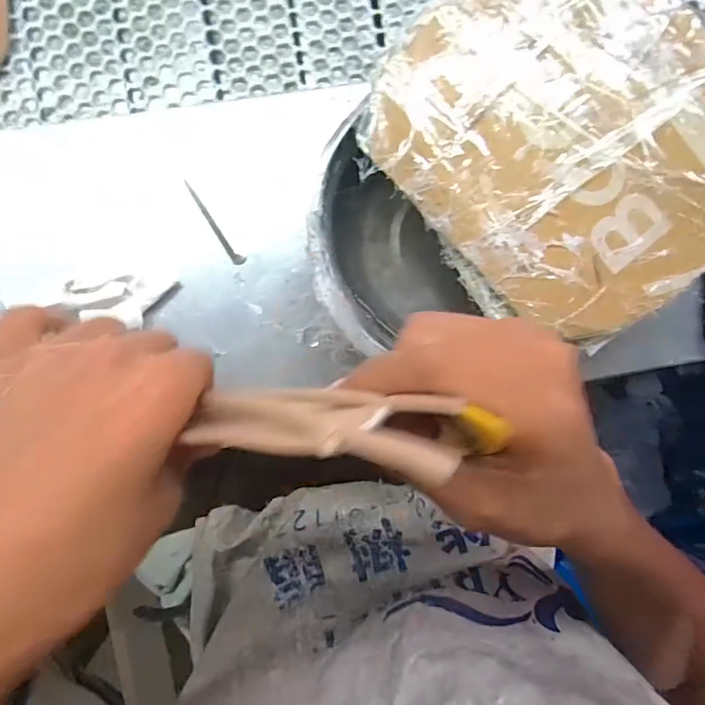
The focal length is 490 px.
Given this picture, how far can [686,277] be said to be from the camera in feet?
0.988

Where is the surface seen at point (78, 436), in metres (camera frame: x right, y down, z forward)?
(-0.087, 0.026, 0.151)

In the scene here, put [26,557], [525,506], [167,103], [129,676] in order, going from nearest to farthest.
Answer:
[26,557], [525,506], [167,103], [129,676]

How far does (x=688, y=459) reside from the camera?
3.898ft

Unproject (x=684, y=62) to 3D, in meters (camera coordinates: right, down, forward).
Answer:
(0.198, -0.173, 0.301)

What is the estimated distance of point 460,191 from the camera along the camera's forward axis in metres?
0.292

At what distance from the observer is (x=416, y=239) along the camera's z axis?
13.80 inches

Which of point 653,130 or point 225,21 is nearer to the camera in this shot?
point 653,130

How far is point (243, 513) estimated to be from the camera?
44.3 centimetres

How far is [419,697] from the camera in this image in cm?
23.8

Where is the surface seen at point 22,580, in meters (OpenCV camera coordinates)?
(-0.089, 0.061, 0.127)

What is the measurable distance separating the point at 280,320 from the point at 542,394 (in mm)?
224

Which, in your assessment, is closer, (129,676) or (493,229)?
(493,229)

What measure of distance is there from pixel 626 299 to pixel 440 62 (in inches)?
7.06

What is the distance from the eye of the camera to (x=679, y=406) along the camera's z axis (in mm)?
1172

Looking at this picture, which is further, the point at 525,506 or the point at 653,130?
the point at 653,130

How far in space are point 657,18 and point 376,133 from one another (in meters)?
0.180

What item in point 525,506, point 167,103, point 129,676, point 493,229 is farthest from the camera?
point 129,676

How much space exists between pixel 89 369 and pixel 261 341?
18.6cm

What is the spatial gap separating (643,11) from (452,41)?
117 millimetres

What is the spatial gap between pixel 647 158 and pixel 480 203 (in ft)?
0.347

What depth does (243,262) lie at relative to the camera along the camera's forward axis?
13.74 inches

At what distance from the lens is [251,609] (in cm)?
39.5
